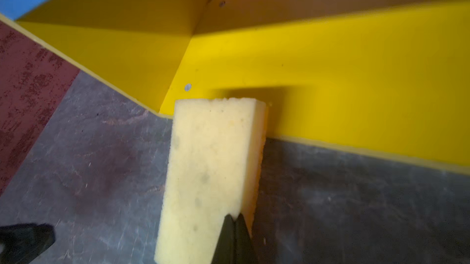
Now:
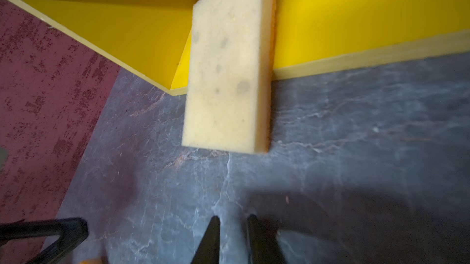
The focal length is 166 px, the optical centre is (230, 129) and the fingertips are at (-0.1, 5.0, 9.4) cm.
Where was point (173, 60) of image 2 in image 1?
[163, 84]
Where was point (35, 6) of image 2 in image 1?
[28, 29]
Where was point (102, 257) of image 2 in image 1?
out of view
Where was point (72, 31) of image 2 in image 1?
[59, 50]
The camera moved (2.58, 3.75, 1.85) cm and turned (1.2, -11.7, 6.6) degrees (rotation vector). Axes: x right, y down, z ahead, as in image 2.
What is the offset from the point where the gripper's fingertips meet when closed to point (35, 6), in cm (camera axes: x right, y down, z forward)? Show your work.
Match in image 1: (28, 29)
Lens distortion: small
Corrected for the turn = (28, 29) rotated by (-1.2, 11.7, -6.6) degrees = (90, 69)
Shift in y = 69 - 6 = 63 px
Pixels from centre = 69 - 129 = -60 px
Depth = (focal length * move down - pixels from centre * move ahead) / shift = (166 * 3.75 - (-60) * 1.85) / 63 = (622.5 - (-111)) / 63 = 733.5 / 63 = 11.6 cm
Right of the camera ~ -13.7 cm
Down from the camera ~ -8.1 cm
Offset = (right, down, depth) - fingertips = (-13.7, -8.1, 11.6) - (-0.1, 5.0, 9.4) = (-13.6, -13.1, 2.2) cm
Between the fingers? no
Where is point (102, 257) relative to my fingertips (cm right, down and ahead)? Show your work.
Match in image 1: out of view, so can't triangulate
Depth by eye ~ 19.6 cm
Right of the camera ~ -15.2 cm
Down from the camera ~ 14.2 cm
Offset = (right, down, depth) - fingertips = (-15.2, 14.2, 19.6) - (-0.1, 5.0, 9.4) = (-15.1, 9.2, 10.2) cm
Between the fingers? no
